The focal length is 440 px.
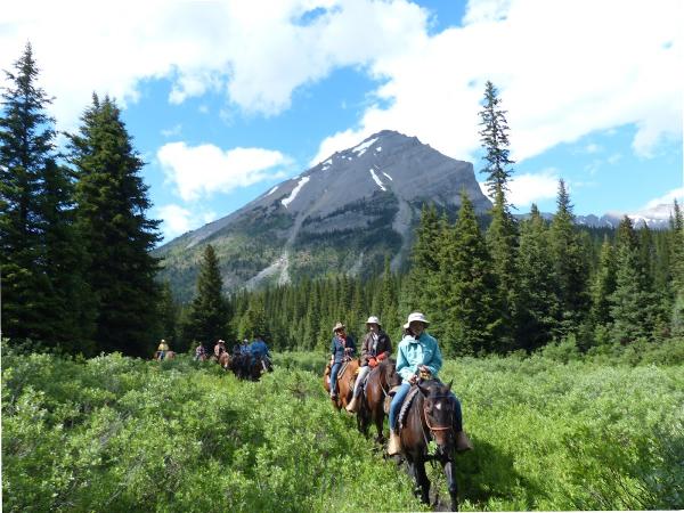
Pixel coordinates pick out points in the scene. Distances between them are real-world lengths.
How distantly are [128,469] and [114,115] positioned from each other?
81.6 feet

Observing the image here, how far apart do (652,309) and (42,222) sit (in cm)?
4503

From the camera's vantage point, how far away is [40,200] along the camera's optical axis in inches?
664

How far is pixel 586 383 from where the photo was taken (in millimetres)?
15578

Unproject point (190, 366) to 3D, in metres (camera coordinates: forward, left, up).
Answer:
(22.42, 7.62, -5.55)

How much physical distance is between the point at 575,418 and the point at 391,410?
4889 millimetres

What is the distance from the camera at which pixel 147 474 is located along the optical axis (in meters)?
6.34

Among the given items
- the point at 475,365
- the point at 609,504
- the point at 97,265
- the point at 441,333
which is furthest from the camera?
the point at 441,333

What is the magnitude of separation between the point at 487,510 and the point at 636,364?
27577 mm

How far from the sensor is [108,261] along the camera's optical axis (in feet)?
78.5

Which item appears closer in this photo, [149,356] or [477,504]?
[477,504]

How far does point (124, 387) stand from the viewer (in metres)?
11.3

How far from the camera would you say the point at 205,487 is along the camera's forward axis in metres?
6.51

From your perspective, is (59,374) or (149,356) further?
(149,356)

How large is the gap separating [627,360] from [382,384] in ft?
85.3

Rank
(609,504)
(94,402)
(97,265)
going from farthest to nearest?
1. (97,265)
2. (94,402)
3. (609,504)

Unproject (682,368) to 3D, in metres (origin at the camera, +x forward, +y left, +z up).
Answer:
(19.70, -15.09, -4.98)

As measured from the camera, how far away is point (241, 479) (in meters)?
6.59

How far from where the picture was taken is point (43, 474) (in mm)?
5402

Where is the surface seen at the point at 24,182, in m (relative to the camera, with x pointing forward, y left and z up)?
(16.66, 11.90, 2.76)

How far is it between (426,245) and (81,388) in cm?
4115

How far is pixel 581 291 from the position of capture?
4497 centimetres

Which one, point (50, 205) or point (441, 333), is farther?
point (441, 333)
